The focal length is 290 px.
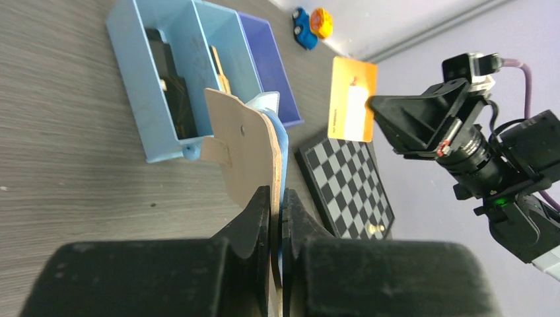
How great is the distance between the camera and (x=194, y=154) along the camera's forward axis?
310 millimetres

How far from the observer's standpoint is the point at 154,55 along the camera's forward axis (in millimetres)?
322

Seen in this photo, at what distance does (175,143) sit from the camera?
267 millimetres

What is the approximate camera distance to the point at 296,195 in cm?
13.2

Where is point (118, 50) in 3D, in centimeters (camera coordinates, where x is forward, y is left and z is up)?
(30.4, 17.4, 11.7)

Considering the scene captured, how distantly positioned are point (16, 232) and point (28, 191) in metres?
0.03

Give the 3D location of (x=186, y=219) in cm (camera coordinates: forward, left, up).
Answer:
(33.1, 10.9, -7.0)

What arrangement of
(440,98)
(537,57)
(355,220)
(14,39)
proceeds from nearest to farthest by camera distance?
(14,39) < (440,98) < (355,220) < (537,57)

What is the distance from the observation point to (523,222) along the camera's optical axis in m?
0.32

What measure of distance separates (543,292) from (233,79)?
0.79 m

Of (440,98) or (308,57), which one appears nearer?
(440,98)

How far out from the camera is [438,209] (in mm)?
763

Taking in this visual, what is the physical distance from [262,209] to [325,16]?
616 mm

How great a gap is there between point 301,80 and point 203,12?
309 mm

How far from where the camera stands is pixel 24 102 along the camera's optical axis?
24.1cm

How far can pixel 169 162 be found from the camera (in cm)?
33.3

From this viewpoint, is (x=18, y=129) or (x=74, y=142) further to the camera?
(x=74, y=142)
